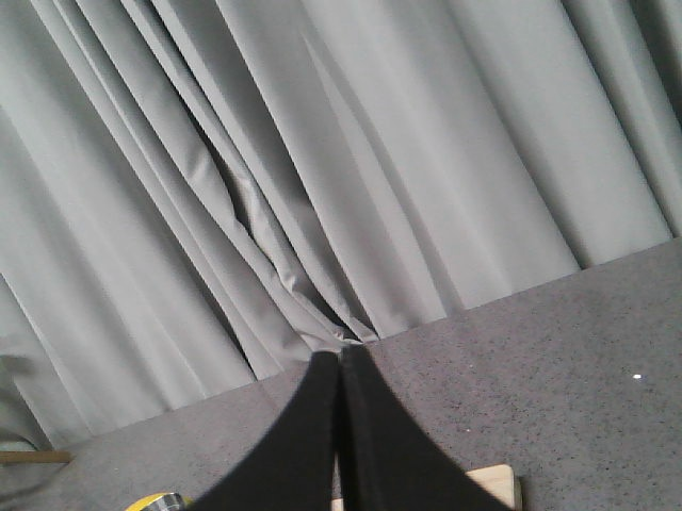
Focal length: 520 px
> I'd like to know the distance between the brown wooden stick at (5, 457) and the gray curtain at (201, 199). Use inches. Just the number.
23.1
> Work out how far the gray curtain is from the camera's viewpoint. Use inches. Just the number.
30.0
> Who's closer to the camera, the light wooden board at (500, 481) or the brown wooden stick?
light wooden board
